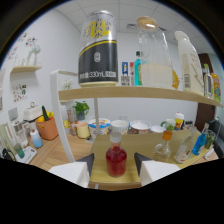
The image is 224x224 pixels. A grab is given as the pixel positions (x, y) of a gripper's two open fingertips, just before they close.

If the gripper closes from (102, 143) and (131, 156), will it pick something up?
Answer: Yes

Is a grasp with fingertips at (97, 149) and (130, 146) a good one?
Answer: Yes

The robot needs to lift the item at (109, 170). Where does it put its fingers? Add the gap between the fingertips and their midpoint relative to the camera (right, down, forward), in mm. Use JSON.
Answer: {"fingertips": [[101, 152], [128, 148]], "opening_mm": 44, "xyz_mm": [6, 59, 127]}

